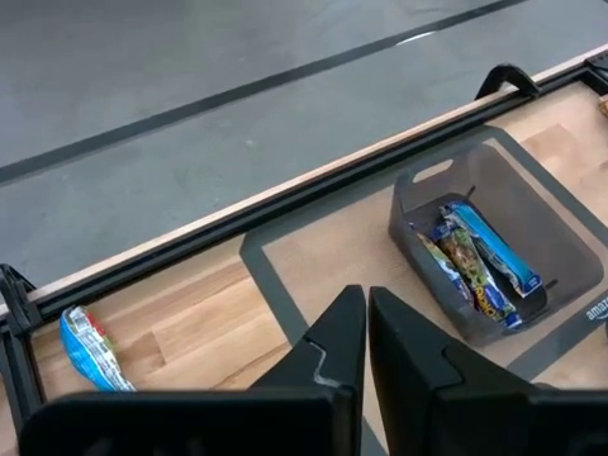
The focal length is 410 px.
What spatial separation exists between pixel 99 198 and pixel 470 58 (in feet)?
6.023

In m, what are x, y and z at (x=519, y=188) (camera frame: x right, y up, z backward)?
(0.250, 0.046, -0.458)

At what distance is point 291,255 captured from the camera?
466 mm

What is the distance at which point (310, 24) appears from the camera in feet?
7.120

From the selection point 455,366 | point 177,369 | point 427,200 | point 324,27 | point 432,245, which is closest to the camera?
point 455,366

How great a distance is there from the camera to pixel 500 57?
206.9 cm

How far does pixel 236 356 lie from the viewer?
0.406 m

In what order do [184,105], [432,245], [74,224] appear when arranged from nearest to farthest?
[432,245], [74,224], [184,105]

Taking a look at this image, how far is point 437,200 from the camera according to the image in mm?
496

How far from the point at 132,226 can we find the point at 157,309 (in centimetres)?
112.5

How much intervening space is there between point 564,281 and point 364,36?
2017mm

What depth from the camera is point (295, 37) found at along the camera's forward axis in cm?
210.3

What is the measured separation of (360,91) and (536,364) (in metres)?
1.666

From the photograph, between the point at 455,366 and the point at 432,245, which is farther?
the point at 432,245

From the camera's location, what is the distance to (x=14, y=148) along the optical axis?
5.390ft

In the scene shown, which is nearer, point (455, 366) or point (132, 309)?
point (455, 366)

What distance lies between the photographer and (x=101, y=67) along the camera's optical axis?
191.9 centimetres

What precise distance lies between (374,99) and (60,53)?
4.811 ft

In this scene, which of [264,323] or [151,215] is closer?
[264,323]

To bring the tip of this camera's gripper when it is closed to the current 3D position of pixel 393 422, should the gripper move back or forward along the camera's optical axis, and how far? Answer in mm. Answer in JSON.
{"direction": "back", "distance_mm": 30}

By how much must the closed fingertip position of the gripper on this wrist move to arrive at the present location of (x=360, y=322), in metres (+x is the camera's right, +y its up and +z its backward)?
(-0.006, 0.001, 0.027)

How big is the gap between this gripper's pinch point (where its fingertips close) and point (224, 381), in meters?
0.324

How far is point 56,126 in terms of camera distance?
1.715 m

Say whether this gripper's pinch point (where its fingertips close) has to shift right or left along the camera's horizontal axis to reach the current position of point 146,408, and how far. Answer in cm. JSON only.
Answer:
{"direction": "left", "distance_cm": 3.0}

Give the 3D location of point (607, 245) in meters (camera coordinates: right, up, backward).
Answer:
(0.379, -0.021, -0.485)

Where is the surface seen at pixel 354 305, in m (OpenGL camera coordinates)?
(0.011, -0.017, -0.090)

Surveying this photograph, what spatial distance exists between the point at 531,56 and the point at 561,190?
1.972 meters
